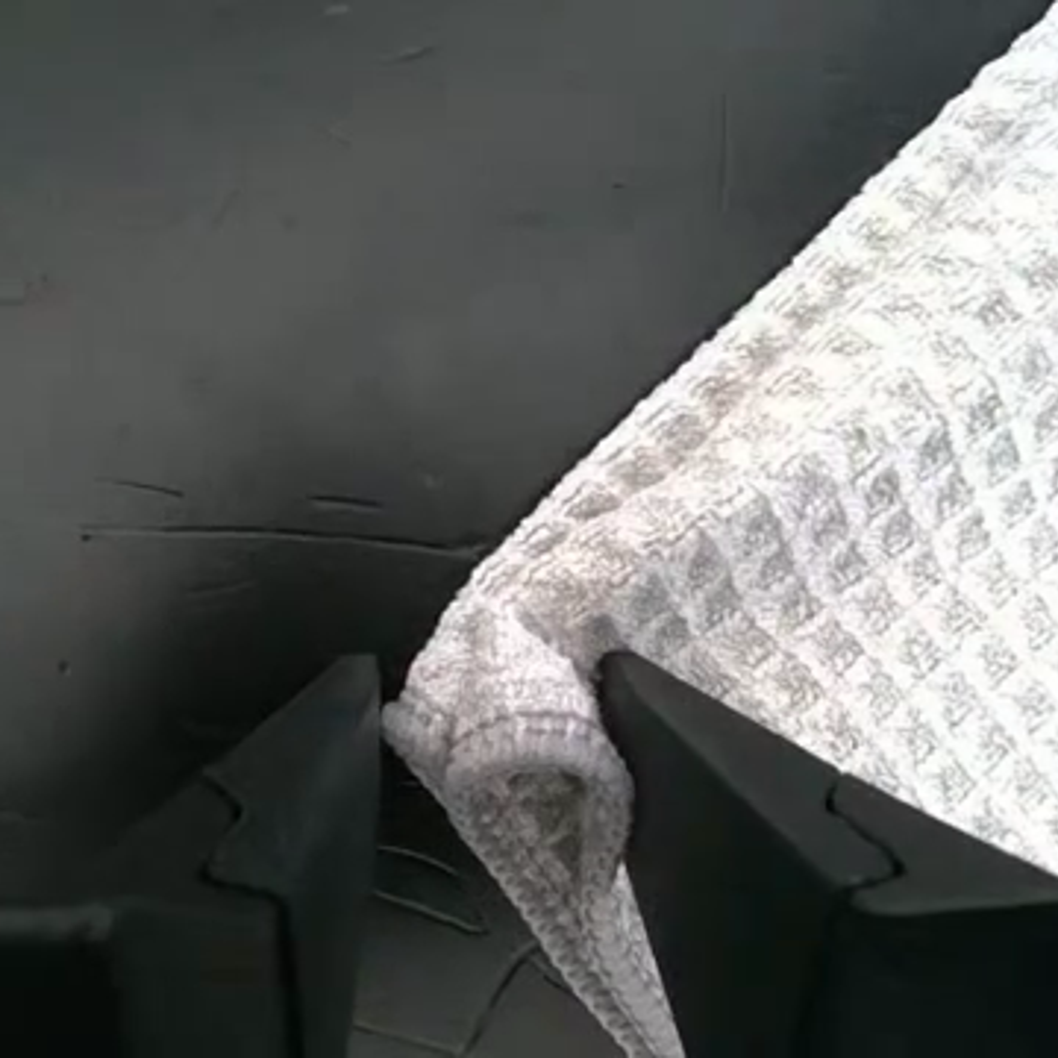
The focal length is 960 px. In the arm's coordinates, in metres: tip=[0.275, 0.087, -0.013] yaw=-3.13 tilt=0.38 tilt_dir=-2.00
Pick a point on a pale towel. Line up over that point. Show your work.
Pale towel: pixel (988, 442)
Where the gripper would land: (495, 703)
Gap right in the image ≈ 0.056 m
Gap up in the image ≈ 0.030 m
Image right, in the arm's axes = (cos(yaw), sin(yaw)) = (cos(-3.13), sin(-3.13)) = (-1.000, -0.012)
Image up, in the arm's axes = (-sin(yaw), cos(yaw)) = (0.012, -1.000)
Move = gap right × image right + gap up × image up = 0.056 × (-1.000, -0.012) + 0.030 × (0.012, -1.000) = (-0.056, -0.031) m
Target = tip + move = (0.275, 0.087) + (-0.056, -0.031) = (0.219, 0.056) m
Length of the move = √((-0.056)² + (-0.031)²) = 0.064 m
Lined up before the move (within 0.02 m)? 0.064 ≥ 0.02, so no
